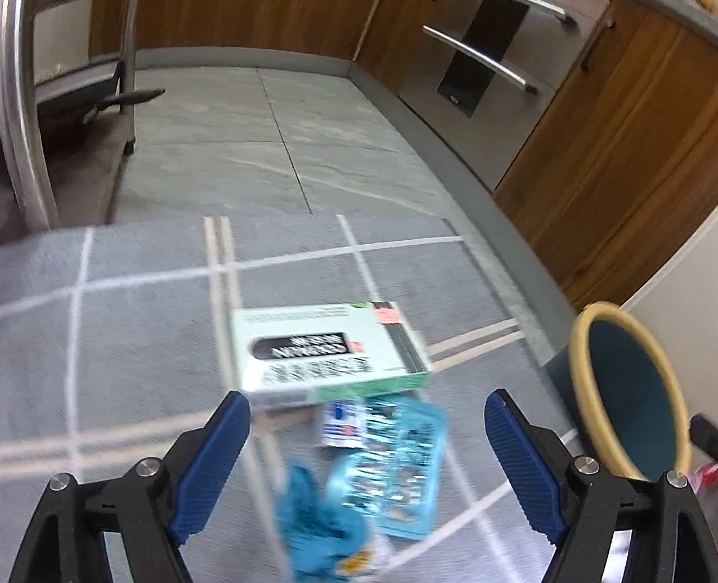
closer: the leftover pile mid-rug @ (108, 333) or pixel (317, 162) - the leftover pile mid-rug @ (108, 333)
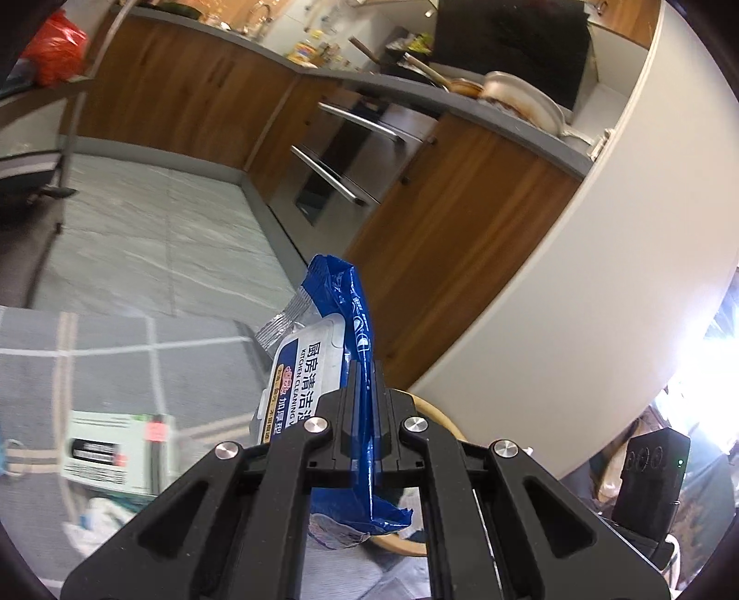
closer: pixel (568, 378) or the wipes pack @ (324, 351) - the wipes pack @ (324, 351)
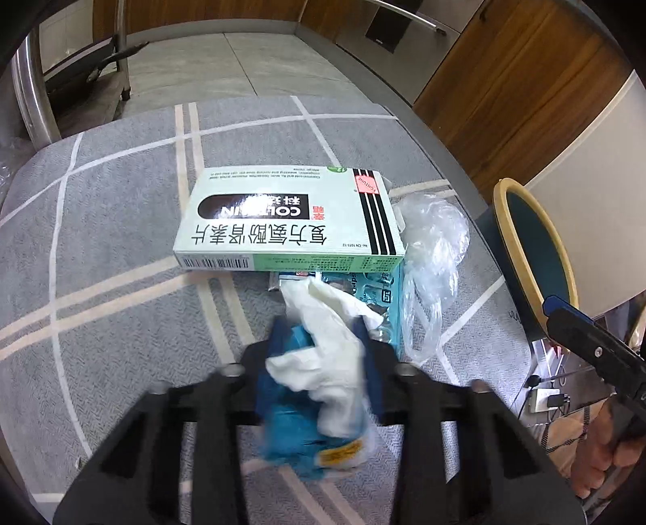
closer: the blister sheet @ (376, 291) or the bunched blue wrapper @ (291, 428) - the bunched blue wrapper
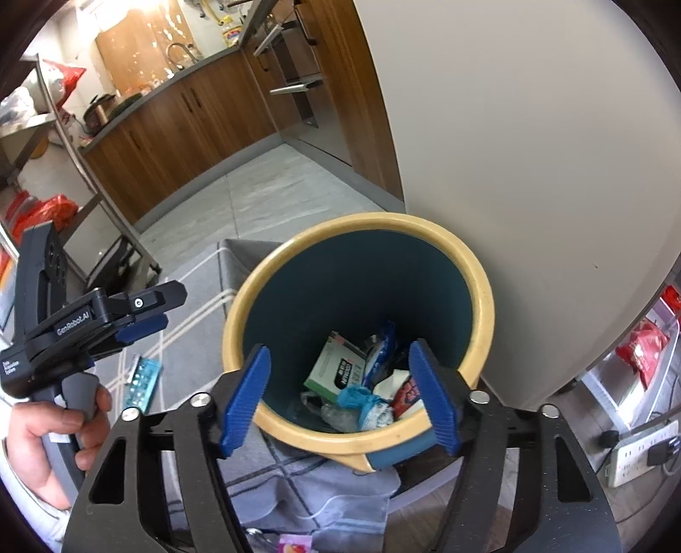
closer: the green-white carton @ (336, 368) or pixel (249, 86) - the green-white carton @ (336, 368)
